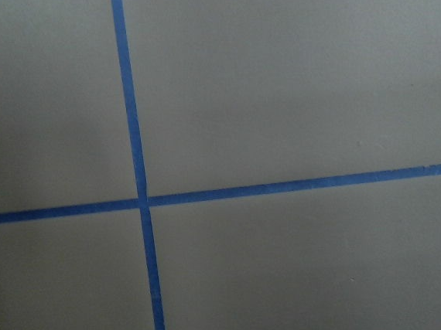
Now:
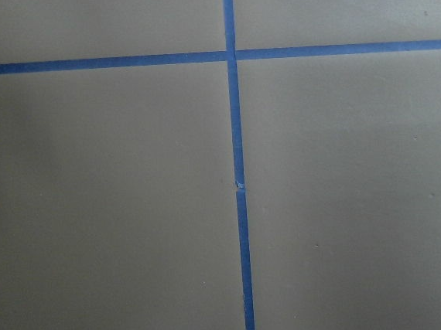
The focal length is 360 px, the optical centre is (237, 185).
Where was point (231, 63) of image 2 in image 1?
[144, 210]
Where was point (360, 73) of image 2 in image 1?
[286, 212]
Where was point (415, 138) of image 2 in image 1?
[352, 280]
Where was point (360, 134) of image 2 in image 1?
[289, 278]
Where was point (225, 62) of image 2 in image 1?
[138, 210]
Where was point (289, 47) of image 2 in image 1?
[206, 190]
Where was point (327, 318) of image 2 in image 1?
out of view
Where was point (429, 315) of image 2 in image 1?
out of view
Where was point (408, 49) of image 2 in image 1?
[339, 184]
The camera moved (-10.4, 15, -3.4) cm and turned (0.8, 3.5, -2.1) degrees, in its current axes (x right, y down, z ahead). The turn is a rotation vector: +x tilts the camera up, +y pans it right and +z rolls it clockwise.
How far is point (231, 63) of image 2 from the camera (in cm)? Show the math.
Same point in image 1: (144, 210)
Lens distortion: small
Corrected for the turn = (144, 210) rotated by (-0.8, -3.5, 2.1) degrees = (119, 212)
Parallax in y = 212 - 63 = 149 px
Pixels from centre = 212 - 185 = 27 px
Depth = (focal length × move down - pixels from centre × move ahead) / parallax = (360 × 15 - 27 × (-3.4)) / 149 = (5400 - (-91.8)) / 149 = 5491.8 / 149 = 36.9 cm
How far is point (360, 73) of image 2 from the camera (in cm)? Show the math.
Same point in image 1: (286, 212)
Lens distortion: small
Corrected for the turn = (286, 212) rotated by (-0.8, -3.5, 2.1) degrees = (263, 218)
Parallax in y = 218 - 73 = 145 px
Pixels from centre = 218 - 185 = 33 px
Depth = (focal length × move down - pixels from centre × move ahead) / parallax = (360 × 15 - 33 × (-3.4)) / 145 = (5400 - (-112.2)) / 145 = 5512.2 / 145 = 38.0 cm
